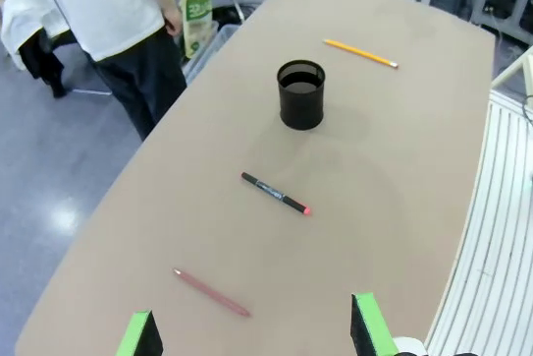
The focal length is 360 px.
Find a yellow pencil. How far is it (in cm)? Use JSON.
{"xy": [331, 42], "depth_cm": 72.9}
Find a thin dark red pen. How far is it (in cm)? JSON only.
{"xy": [189, 278], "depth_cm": 55.2}
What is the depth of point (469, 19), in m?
1.942
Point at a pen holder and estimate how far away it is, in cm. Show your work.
Position in the image: (300, 77)
Edge pixels: (280, 95), (323, 95)
Size in the image = 323 - 280 = 43 px
True size: about 7.3 cm
Distance from the camera = focal length * true size / size in the image = 360 * 7.3 / 43 = 61.1 cm
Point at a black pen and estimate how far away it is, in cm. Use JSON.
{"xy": [279, 195], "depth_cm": 58.6}
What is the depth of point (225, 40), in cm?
202.6
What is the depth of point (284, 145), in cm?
63.5
